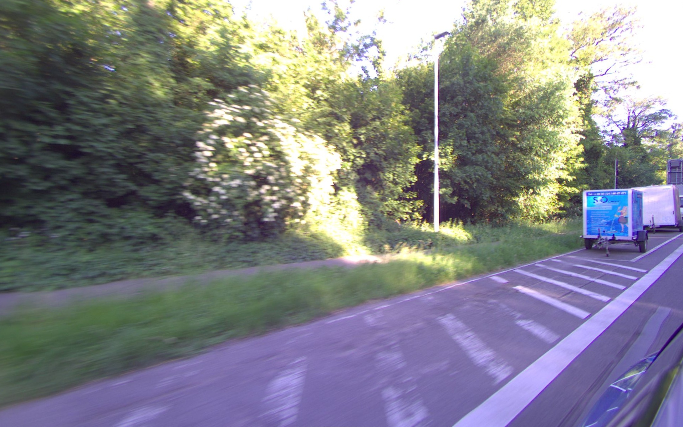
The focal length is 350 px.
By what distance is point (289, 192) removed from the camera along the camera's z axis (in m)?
9.05

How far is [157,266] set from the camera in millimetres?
7628

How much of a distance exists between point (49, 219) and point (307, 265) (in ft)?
18.0

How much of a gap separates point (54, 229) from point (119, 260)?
4.78ft

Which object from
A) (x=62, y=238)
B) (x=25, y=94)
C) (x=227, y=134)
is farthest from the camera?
(x=227, y=134)

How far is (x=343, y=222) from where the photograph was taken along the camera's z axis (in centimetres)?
1367

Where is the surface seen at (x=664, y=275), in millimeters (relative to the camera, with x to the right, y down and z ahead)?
(7015, 1294, 7798)

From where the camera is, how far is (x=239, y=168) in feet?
29.3

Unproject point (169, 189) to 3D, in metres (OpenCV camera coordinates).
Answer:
(-4.11, -0.54, 8.39)

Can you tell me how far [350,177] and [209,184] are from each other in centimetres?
713

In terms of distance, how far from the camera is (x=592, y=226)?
40.2 ft

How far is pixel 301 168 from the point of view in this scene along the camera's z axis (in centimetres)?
964

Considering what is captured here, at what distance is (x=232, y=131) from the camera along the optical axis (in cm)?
926

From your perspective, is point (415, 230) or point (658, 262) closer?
point (658, 262)

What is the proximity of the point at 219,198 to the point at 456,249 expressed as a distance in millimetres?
6226

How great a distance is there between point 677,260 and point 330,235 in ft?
32.5

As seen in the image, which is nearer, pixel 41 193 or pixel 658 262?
pixel 41 193

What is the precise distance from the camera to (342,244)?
436 inches

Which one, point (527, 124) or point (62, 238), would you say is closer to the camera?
point (62, 238)

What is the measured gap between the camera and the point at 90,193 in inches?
306

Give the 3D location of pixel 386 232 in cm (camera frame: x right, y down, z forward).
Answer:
(159, 66, 1263)

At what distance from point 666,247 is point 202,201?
1577 cm

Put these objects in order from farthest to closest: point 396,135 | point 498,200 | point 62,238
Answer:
1. point 498,200
2. point 396,135
3. point 62,238
